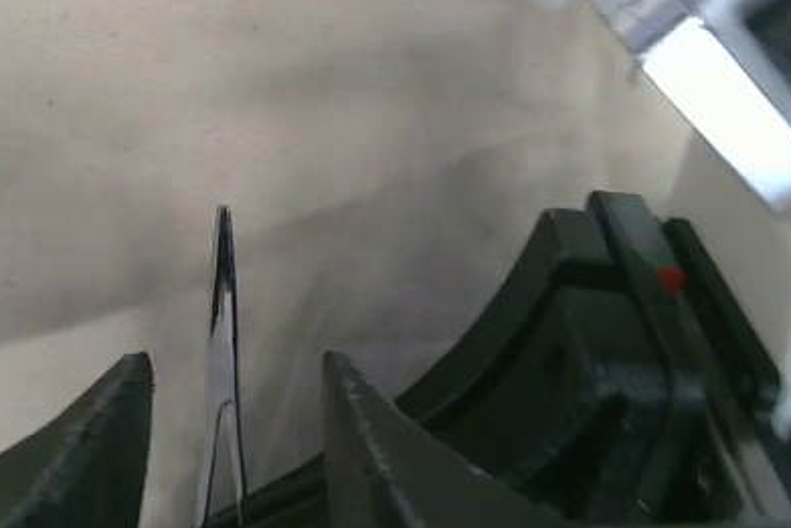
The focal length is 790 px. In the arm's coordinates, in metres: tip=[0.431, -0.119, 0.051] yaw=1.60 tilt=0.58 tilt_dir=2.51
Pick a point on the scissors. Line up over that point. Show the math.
Scissors: at (221, 336)
Going straight down, the gripper lands at: (192, 294)
Gap right in the picture ~ 0.007 m
Gap up in the picture ~ -0.012 m
Picture right, in the arm's axes = (cos(yaw), sin(yaw)) = (cos(1.60), sin(1.60)) = (-0.029, 1.000)
Picture up, in the arm's axes = (-sin(yaw), cos(yaw)) = (-1.000, -0.029)
Move = gap right * picture right + gap up * picture up = 0.007 * (-0.029, 1.000) + (-0.012) * (-1.000, -0.029) = (0.012, 0.007) m
Target = tip + move = (0.431, -0.119) + (0.012, 0.007) = (0.443, -0.112) m
Distance to move = sqrt(0.012**2 + 0.007**2) = 0.014 m
Lined up already (within 0.02 m)? 0.014 < 0.02, so yes
